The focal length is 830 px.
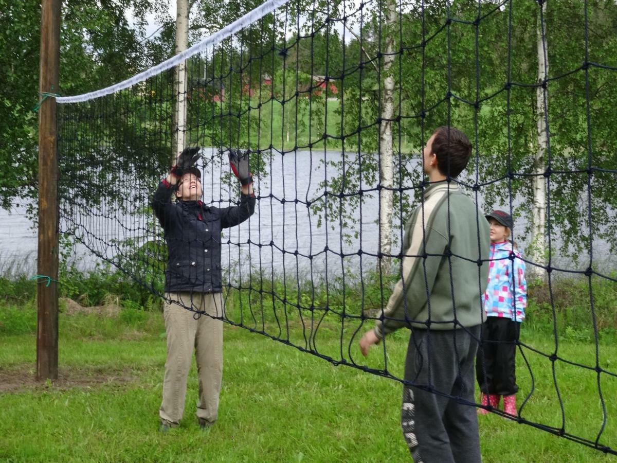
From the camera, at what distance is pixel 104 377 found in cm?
703

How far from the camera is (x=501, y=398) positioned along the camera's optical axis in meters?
5.86

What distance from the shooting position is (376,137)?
1402 cm

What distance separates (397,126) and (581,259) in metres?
5.38

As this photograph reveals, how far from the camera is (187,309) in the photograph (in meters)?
5.00

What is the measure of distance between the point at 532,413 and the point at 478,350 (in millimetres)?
1562

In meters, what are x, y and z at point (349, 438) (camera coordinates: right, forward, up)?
(0.24, 4.91, -1.22)

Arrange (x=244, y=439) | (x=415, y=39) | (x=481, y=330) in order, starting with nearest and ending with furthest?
(x=481, y=330)
(x=244, y=439)
(x=415, y=39)

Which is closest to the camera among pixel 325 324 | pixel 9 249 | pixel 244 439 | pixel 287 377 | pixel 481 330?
pixel 481 330

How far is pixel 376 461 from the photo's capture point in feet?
14.9

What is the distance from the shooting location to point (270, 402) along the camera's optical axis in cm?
583

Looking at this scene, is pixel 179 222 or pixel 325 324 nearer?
pixel 179 222

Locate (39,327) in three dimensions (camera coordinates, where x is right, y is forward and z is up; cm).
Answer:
(-218, 673, -78)

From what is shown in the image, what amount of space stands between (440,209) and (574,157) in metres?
11.6

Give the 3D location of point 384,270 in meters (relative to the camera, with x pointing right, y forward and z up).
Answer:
(1.22, 13.37, -0.63)

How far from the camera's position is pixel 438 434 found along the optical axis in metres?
3.26

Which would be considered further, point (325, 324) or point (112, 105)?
point (325, 324)

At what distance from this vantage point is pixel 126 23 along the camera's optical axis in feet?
49.6

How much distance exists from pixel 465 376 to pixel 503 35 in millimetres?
11180

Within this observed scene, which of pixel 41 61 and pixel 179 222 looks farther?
pixel 41 61

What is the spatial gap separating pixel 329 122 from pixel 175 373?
12782mm

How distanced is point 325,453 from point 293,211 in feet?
62.7

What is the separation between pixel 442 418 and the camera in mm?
3467
